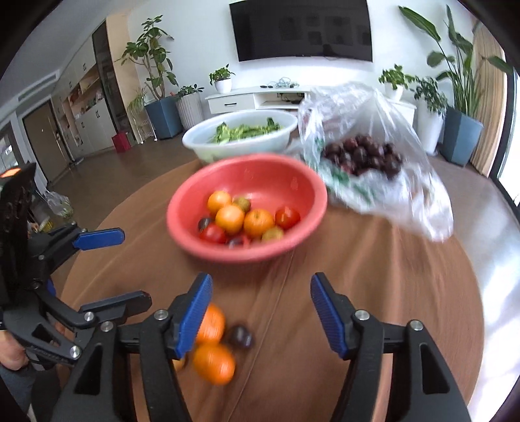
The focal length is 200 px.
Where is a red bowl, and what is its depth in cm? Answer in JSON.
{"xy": [273, 180], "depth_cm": 30.2}
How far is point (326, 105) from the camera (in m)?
0.268
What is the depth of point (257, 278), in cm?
21.6
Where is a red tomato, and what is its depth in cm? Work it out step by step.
Position in the image: (286, 217)
Endpoints: (276, 225), (295, 210)
Span in pixels = √((295 − 276)² + (225 − 210)²) = 24 px
Physical span ≈ 3.0 cm
Depth = focal length × physical span / span in pixels = 200 × 3.0 / 24 = 25.0 cm
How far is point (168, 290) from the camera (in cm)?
21.4
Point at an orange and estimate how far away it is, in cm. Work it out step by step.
Position in the image: (259, 221)
Endpoints: (245, 232), (269, 213)
Span in pixels = √((269 − 245)² + (232 − 213)²) = 31 px
Physical span ≈ 3.8 cm
Depth = focal length × physical span / span in pixels = 200 × 3.8 / 31 = 24.5 cm
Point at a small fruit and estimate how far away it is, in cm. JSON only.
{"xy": [212, 327], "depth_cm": 15.2}
